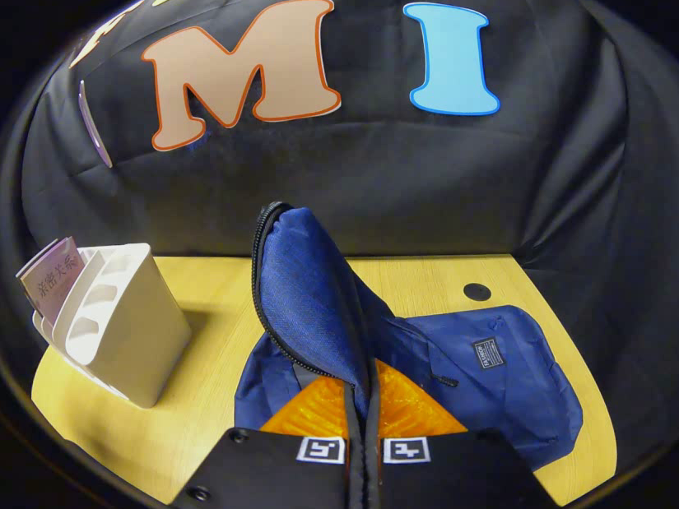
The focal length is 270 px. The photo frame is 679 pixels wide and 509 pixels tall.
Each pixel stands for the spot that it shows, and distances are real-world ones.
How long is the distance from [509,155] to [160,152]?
71.0 cm

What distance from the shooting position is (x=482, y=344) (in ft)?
0.94

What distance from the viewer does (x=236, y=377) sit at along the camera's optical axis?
334 millimetres

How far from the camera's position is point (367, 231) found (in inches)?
21.25

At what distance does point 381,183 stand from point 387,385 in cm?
42.0

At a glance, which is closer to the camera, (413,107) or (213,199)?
(413,107)

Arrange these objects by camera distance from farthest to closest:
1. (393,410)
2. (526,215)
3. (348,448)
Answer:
(526,215) > (393,410) > (348,448)

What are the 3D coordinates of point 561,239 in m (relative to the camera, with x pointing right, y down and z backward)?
(0.527, -0.043, -0.459)

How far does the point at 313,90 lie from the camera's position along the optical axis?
0.35 meters

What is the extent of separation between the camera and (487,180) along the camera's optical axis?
16.74 inches

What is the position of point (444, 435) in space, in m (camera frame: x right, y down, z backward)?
(0.031, 0.067, -0.060)

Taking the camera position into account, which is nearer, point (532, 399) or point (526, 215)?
point (532, 399)

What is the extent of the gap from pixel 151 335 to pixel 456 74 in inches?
26.60

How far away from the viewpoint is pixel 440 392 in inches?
9.64

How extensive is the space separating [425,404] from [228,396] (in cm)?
33.2

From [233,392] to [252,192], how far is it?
1.351ft

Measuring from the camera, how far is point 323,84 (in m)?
0.34

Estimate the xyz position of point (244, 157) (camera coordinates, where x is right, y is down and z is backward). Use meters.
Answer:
(-0.184, -0.207, -0.444)

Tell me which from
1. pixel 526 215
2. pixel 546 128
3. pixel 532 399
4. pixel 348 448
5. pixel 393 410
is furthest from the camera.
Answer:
pixel 526 215

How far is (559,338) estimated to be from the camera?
0.982 ft

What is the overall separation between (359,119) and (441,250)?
0.36m

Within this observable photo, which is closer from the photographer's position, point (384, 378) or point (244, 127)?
point (384, 378)

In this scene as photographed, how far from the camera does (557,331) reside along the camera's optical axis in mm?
314
